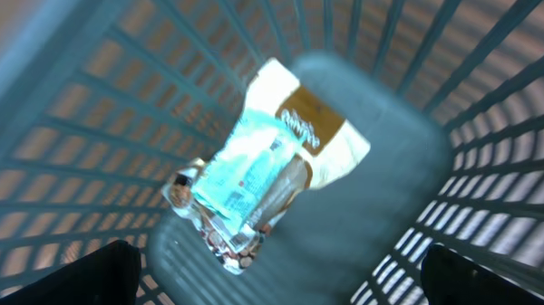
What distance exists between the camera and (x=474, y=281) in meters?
0.070

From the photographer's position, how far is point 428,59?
0.813 feet

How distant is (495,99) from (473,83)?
0.020 meters

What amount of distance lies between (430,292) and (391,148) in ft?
0.885

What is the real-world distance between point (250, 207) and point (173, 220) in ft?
0.458

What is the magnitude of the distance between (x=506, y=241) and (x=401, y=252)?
129 millimetres

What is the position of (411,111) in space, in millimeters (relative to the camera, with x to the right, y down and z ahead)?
(160, -47, 334)

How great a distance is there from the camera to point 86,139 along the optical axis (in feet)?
0.727

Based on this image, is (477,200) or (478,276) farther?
(477,200)

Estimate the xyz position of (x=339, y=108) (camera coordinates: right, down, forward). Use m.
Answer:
(0.083, -0.055, 0.361)

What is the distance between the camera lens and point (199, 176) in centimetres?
33.0

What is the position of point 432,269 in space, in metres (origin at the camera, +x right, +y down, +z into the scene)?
(0.049, 0.036, 0.088)

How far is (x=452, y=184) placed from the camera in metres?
0.285

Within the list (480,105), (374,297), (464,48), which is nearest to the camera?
(464,48)

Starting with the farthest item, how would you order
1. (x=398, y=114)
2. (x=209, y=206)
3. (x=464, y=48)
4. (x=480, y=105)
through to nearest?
(x=398, y=114)
(x=209, y=206)
(x=480, y=105)
(x=464, y=48)

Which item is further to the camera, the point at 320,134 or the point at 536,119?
the point at 320,134

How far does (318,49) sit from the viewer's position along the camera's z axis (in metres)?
0.357

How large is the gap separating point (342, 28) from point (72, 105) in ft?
0.816

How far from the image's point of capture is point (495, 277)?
2.73 inches

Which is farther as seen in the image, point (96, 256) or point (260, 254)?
point (260, 254)

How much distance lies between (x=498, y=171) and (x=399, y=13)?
0.144 m

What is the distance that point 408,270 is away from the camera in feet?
0.810

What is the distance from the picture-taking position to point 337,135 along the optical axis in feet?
1.081
